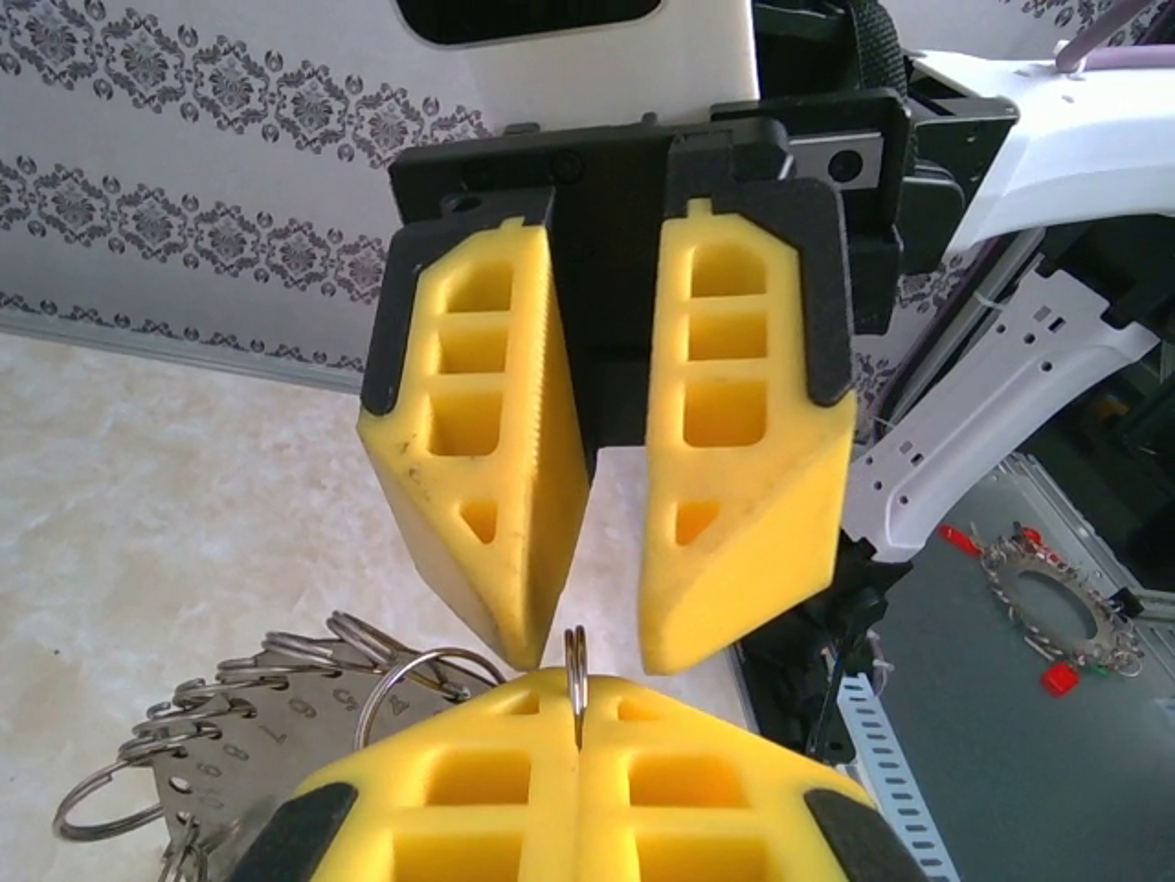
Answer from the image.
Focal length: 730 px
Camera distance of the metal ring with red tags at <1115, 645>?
28.3 inches.
